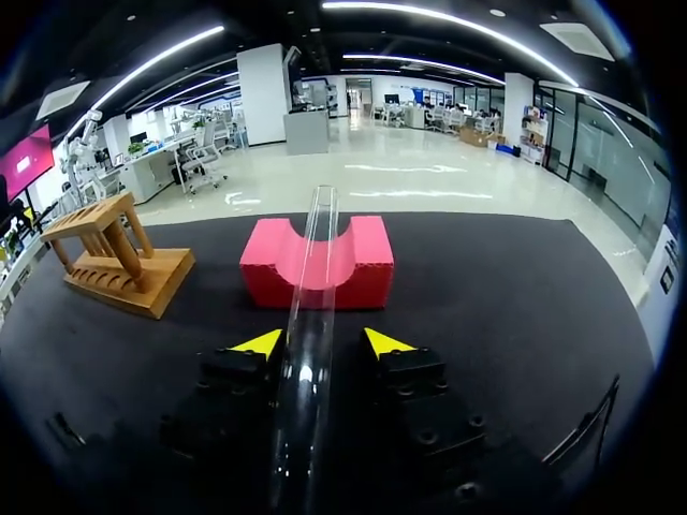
Could you figure out which of point 300,330 and point 214,233 is farther away?
point 214,233
Which is more close to camera, point 306,161 or point 157,124?
point 306,161
Point 199,193 is less than 600 centimeters from camera, true?
yes
Checking: how far is point 273,222 from my camera right now? (in cm)
14 centimeters
From this vantage point, how far off is point 185,281? (in cm)
15 centimeters
